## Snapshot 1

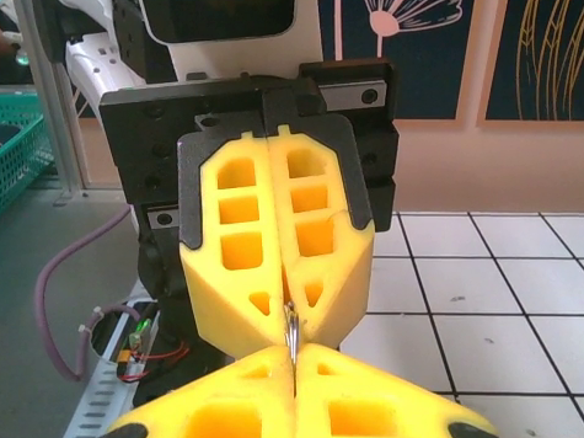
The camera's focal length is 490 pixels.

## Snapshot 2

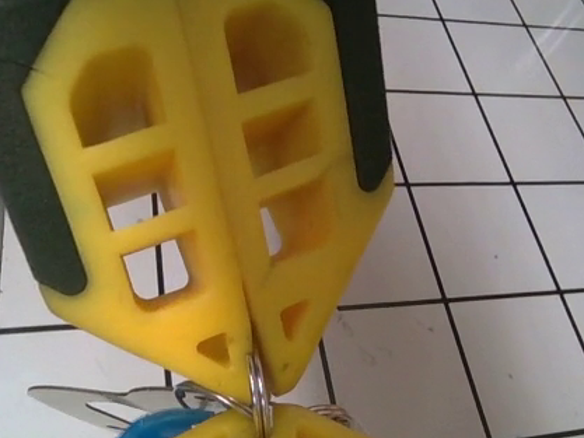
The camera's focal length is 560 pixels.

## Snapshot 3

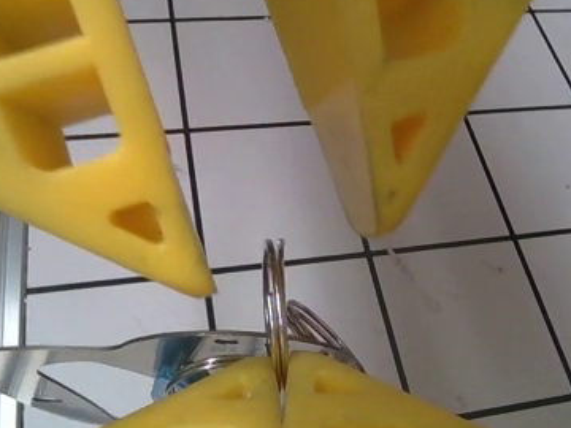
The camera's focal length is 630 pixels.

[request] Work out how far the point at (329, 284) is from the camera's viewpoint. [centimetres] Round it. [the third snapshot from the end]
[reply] The point at (329, 284) is at a depth of 12 centimetres.
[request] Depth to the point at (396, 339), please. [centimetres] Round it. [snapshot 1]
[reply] In camera coordinates, the point at (396, 339) has a depth of 49 centimetres.
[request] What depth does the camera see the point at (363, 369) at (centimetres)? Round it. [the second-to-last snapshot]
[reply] The range from the camera to the point at (363, 369) is 36 centimetres.
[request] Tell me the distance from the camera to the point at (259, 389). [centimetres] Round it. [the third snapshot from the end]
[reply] In camera coordinates, the point at (259, 389) has a depth of 7 centimetres.
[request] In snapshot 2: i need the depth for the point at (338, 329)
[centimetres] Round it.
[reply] The point at (338, 329) has a depth from the camera of 37 centimetres.
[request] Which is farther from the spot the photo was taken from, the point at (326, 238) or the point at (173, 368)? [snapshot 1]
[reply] In terms of distance to the camera, between the point at (326, 238) and the point at (173, 368) the larger belongs to the point at (173, 368).
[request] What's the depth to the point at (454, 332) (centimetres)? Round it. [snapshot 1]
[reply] The estimated depth of the point at (454, 332) from the camera is 50 centimetres.
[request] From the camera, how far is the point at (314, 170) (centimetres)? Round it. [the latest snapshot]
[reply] The camera is separated from the point at (314, 170) by 41 centimetres.
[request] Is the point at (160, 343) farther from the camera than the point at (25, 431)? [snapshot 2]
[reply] No.
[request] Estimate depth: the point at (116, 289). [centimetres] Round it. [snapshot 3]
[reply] The point at (116, 289) is at a depth of 35 centimetres.
